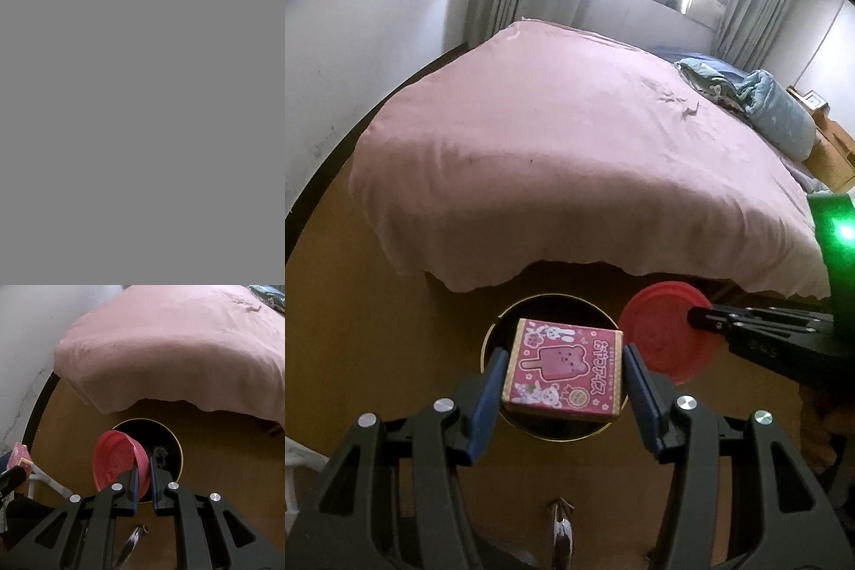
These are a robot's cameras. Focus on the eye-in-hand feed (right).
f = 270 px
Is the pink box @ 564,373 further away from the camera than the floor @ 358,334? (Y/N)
N
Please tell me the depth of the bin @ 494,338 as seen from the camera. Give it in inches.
15.6 inches
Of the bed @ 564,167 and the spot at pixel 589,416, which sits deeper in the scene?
The bed @ 564,167
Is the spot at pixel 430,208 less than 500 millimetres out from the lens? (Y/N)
Y
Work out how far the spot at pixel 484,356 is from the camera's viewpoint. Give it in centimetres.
37.0 centimetres
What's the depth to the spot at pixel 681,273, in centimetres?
57.5 centimetres
